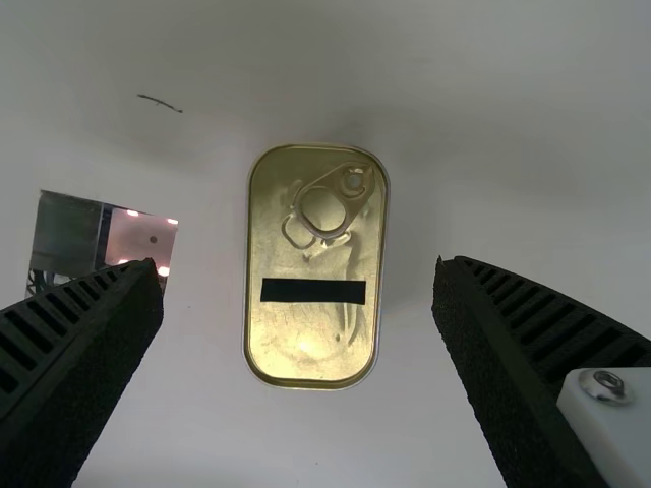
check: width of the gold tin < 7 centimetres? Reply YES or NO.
YES
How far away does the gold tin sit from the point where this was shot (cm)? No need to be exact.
16 centimetres
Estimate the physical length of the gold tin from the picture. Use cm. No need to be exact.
10 centimetres
